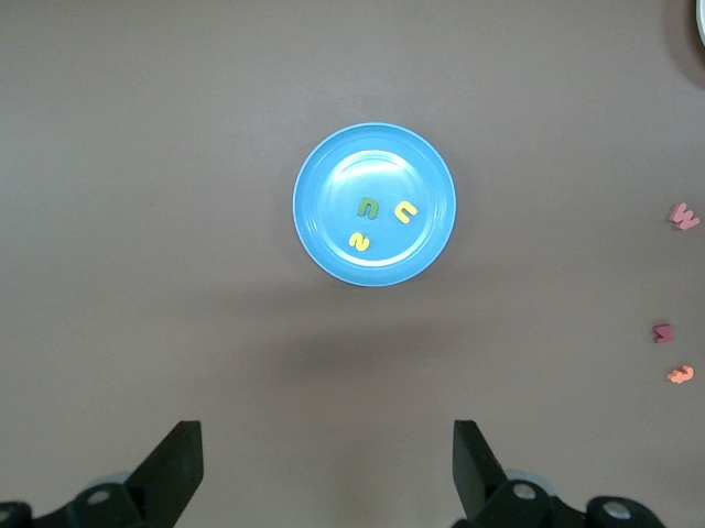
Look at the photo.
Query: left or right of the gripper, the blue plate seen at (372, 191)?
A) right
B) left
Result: A) right
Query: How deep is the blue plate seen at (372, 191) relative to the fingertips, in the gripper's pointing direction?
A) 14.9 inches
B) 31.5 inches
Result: A) 14.9 inches
